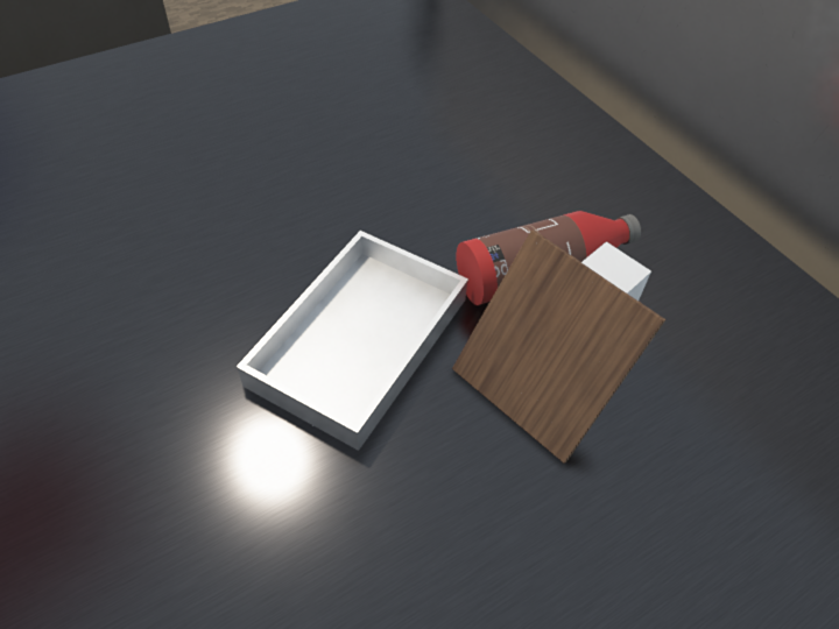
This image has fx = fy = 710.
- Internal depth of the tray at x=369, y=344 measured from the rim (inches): 1.1
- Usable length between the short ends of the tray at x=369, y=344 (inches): 7.6
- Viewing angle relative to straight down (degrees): 38
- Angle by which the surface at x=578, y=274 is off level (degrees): 56
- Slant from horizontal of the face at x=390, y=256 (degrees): 89
